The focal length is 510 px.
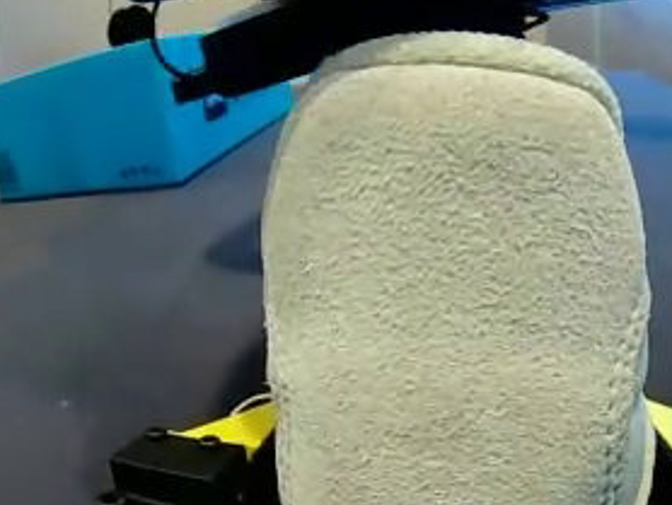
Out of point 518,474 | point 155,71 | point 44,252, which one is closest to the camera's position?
point 518,474

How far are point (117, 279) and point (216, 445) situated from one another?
0.254 metres

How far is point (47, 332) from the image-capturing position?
257 millimetres

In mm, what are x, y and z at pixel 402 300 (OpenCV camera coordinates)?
(8, 6, 61)

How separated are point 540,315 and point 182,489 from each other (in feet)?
0.199

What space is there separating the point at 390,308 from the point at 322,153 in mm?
21

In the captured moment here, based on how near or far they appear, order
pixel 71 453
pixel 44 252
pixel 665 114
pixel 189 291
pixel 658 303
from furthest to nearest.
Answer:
pixel 665 114
pixel 44 252
pixel 189 291
pixel 658 303
pixel 71 453

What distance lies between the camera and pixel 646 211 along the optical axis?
0.287 m

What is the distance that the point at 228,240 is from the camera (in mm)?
340

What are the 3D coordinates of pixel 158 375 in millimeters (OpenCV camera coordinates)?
(-80, 54, 213)

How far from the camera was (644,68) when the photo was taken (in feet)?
5.995

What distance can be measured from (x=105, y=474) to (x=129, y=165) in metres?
0.382

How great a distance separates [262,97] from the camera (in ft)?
2.171

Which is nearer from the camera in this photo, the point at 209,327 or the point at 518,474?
the point at 518,474

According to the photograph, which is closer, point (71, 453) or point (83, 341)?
point (71, 453)

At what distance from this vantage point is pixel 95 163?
0.493 m

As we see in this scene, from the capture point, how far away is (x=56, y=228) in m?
0.421

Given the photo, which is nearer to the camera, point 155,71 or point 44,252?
point 44,252

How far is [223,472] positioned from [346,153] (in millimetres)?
53

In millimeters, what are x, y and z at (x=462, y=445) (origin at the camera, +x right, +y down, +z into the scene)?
(14, 24, 59)

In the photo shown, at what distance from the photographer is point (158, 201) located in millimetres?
448

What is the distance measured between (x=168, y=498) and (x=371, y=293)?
5.0 centimetres

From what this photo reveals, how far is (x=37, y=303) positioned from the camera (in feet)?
0.954
